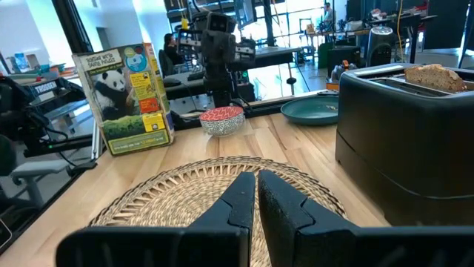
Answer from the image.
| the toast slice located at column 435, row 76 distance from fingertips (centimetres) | 28 |
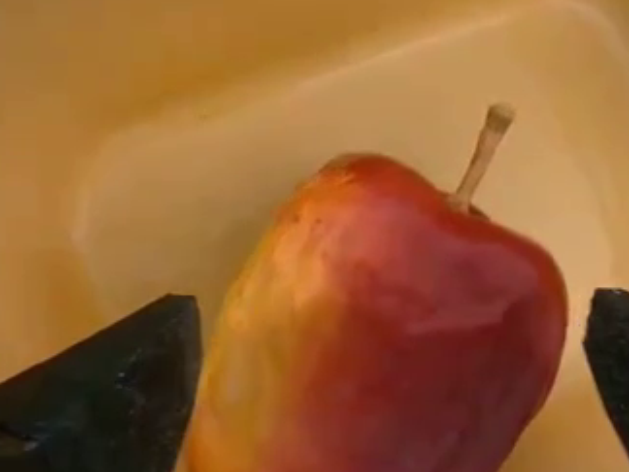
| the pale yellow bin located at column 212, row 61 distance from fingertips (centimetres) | 9 |
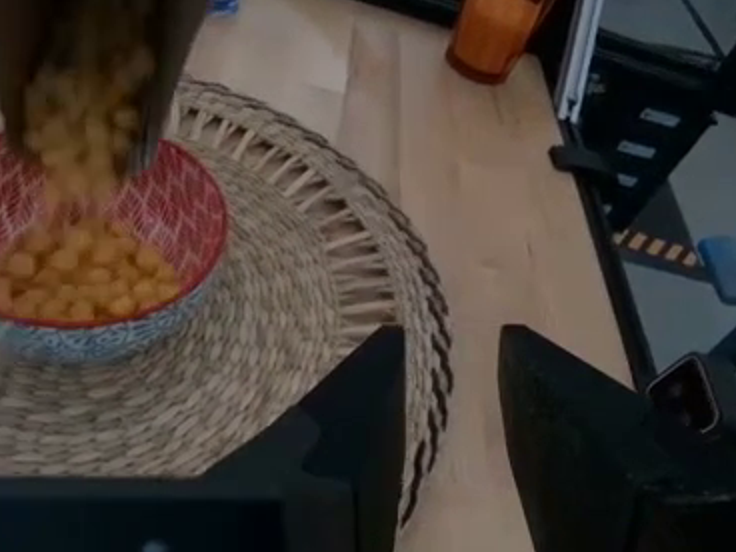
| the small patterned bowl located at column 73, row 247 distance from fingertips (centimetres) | 21 |
